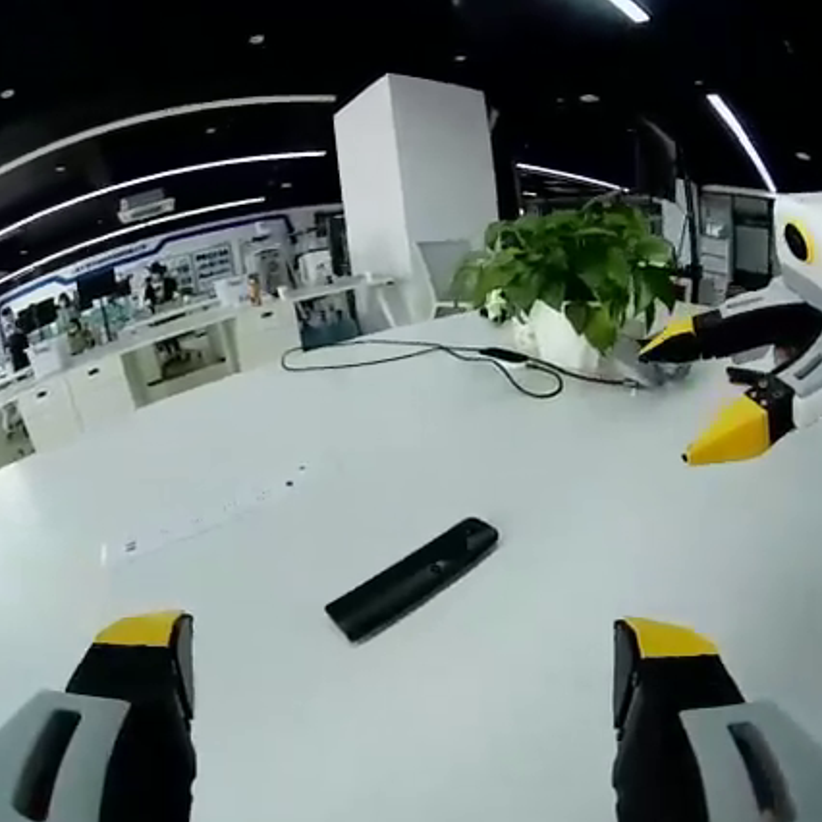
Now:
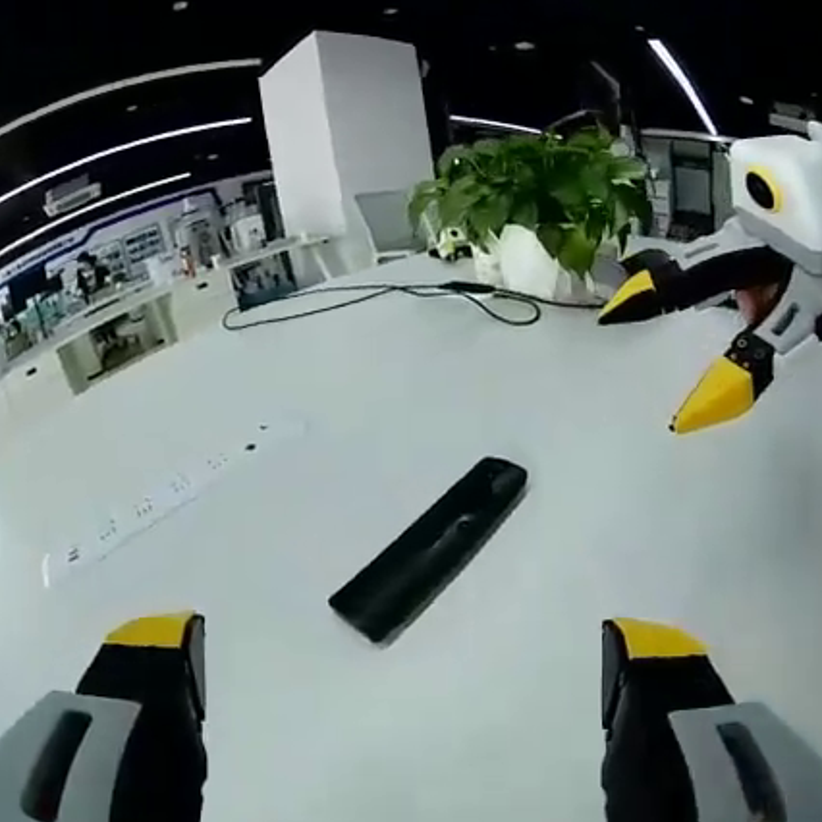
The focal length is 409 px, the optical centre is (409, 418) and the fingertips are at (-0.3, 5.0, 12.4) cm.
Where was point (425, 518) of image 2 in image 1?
[410, 558]
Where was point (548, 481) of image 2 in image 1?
[519, 542]
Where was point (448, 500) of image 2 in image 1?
[432, 546]
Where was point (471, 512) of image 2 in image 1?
[445, 560]
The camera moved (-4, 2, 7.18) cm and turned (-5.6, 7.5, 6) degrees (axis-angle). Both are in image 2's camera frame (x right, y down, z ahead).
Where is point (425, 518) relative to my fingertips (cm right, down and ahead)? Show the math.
In image 1: (410, 558)
Lens distortion: small
Corrected for the turn = (410, 558) rotated by (5.6, -7.5, -6) degrees = (369, 517)
Parallax in x = 369 - 425 = -56 px
Pixels from centre = 369 - 409 = -40 px
Depth = (focal length · move right - pixels from centre · move ahead) / parallax = (409 · (-4) - (-40) · 7.18) / (-56) = (-1636 - (-287.2)) / (-56) = -1348.8 / (-56) = 24.1 cm
Right of the camera = (x - centre x) · depth / focal length = (425 - 409) · 24.1 / 409 = 0.9 cm
Down from the camera = (y - centre y) · depth / focal length = (518 - 418) · 24.1 / 409 = 5.9 cm
Offset = (right, down, depth) - fingertips = (0.9, 5.9, 24.1) - (-0.3, 5.0, 12.4) = (1.2, 0.9, 11.7) cm
Between the fingers? no
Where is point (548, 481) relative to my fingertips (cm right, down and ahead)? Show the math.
In image 1: (519, 542)
Lens distortion: small
Corrected for the turn = (519, 542) rotated by (5.6, -7.5, -6) degrees = (471, 488)
Parallax in x = 471 - 548 = -77 px
Pixels from centre = 471 - 409 = 62 px
Depth = (focal length · move right - pixels from centre · move ahead) / parallax = (409 · (-4) - 62 · 7.18) / (-77) = (-1636 - 445.16) / (-77) = -2081.16 / (-77) = 27.0 cm
Right of the camera ≈ 9.7 cm
Down from the camera ≈ 4.4 cm
Offset = (right, down, depth) - fingertips = (9.7, 4.4, 27.0) - (-0.3, 5.0, 12.4) = (10.0, -0.6, 14.6) cm
Between the fingers? no
